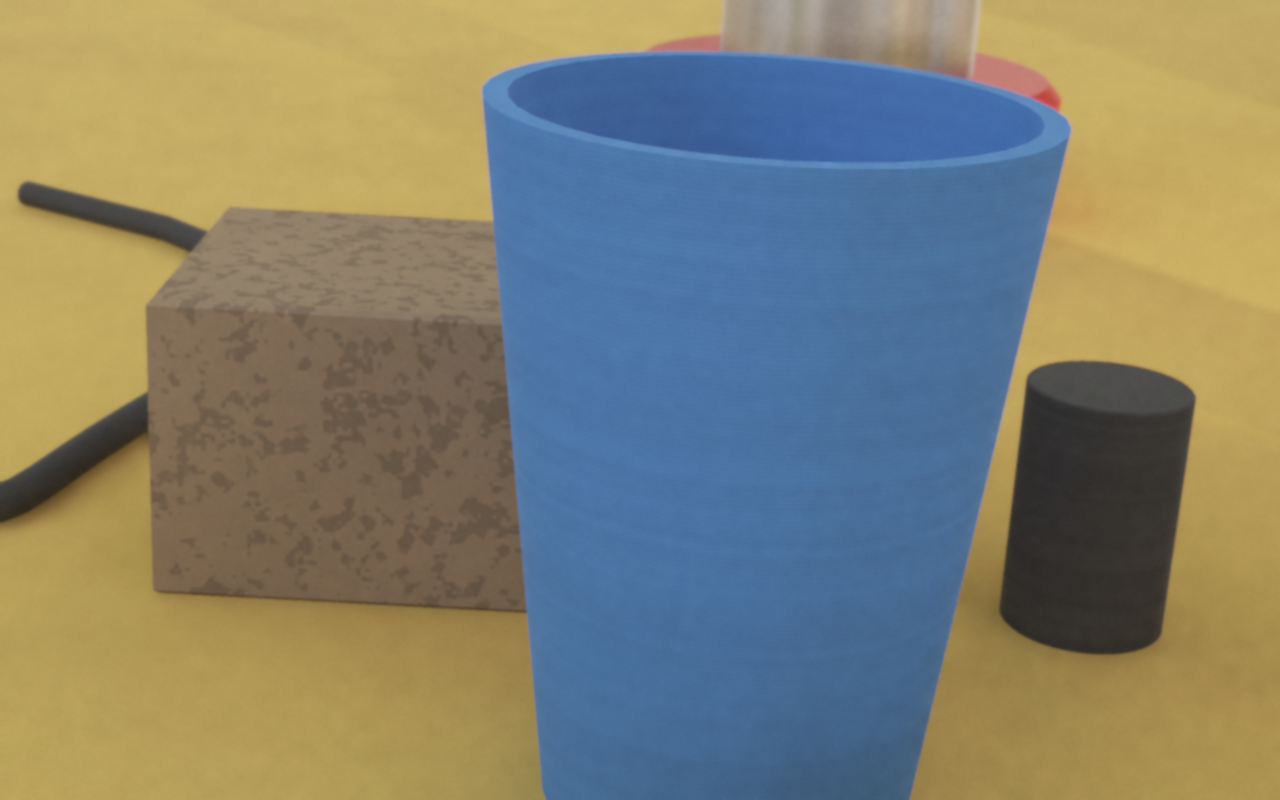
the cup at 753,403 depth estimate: 224mm
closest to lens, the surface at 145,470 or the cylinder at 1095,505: the cylinder at 1095,505
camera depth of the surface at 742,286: 218mm
